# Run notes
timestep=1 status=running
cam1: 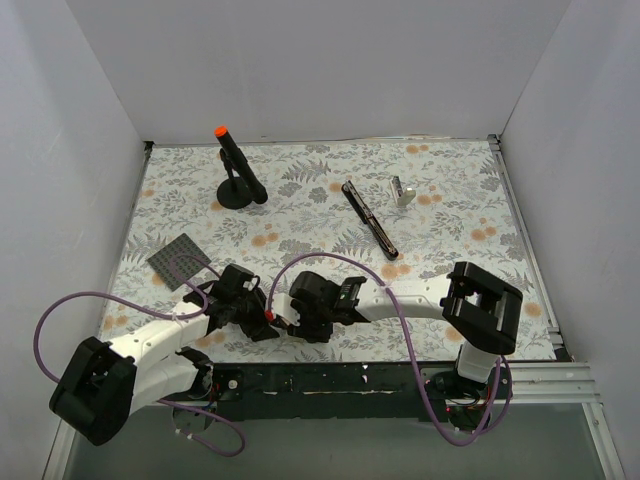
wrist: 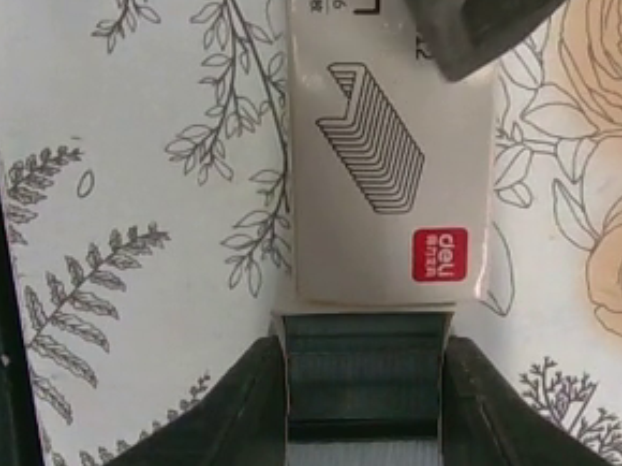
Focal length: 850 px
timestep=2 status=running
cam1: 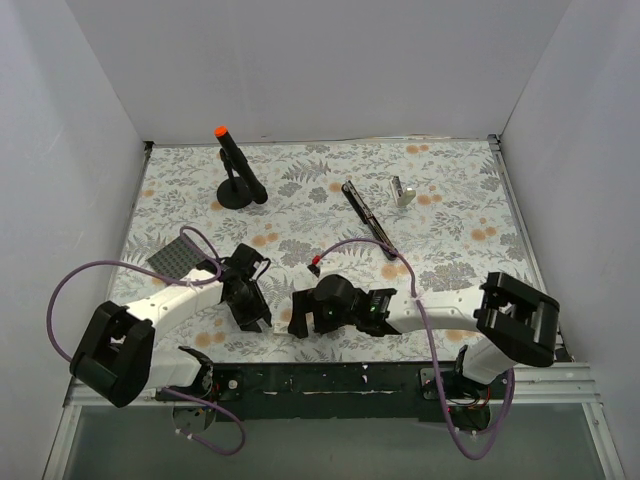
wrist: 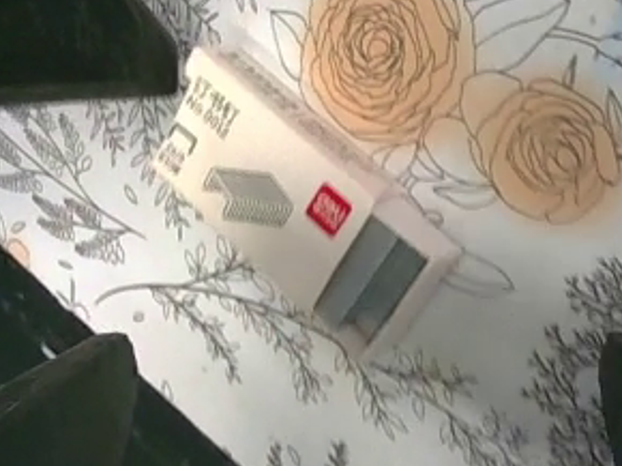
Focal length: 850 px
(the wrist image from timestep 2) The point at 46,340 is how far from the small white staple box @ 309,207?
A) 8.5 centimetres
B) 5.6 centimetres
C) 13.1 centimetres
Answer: C) 13.1 centimetres
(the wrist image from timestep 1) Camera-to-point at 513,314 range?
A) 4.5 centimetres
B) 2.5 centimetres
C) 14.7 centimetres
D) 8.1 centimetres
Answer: C) 14.7 centimetres
